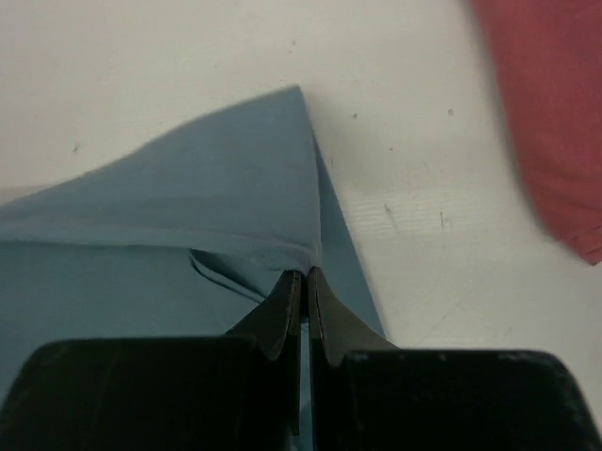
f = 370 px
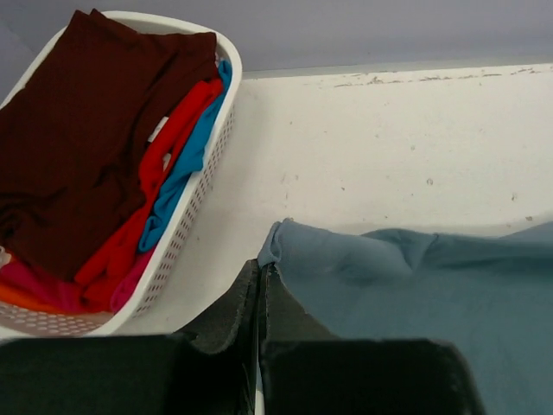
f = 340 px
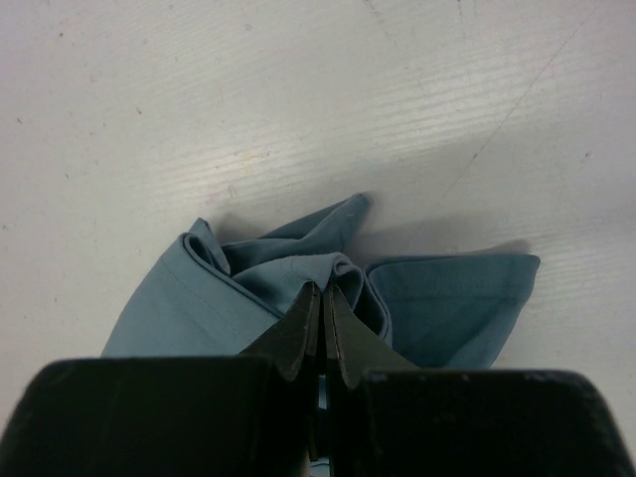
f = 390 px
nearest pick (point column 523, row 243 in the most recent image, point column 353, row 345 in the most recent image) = point column 353, row 345 in the most recent image
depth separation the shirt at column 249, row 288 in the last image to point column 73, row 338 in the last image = 11.3cm
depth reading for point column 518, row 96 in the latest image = 18.2cm
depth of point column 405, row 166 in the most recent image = 20.5cm
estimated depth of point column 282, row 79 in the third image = 21.4cm
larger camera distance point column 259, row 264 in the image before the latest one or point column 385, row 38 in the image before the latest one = point column 385, row 38 in the image before the latest one
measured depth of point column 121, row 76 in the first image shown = 33.4cm
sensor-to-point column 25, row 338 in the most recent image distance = 33.2cm
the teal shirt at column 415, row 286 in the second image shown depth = 30.3cm
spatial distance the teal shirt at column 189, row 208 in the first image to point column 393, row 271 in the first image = 16.8cm
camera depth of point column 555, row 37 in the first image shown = 24.6cm
